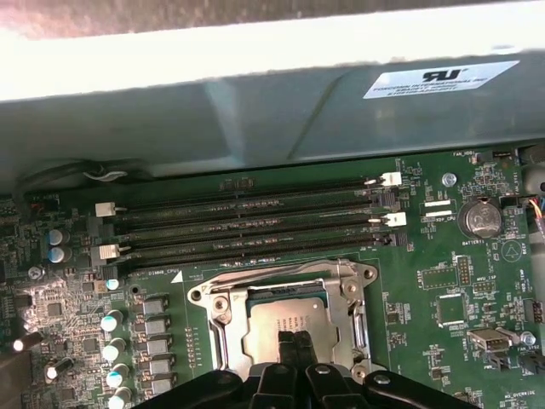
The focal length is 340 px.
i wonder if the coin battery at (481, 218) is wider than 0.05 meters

nope

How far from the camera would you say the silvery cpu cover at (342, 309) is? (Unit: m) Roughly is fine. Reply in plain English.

0.18 meters, roughly.

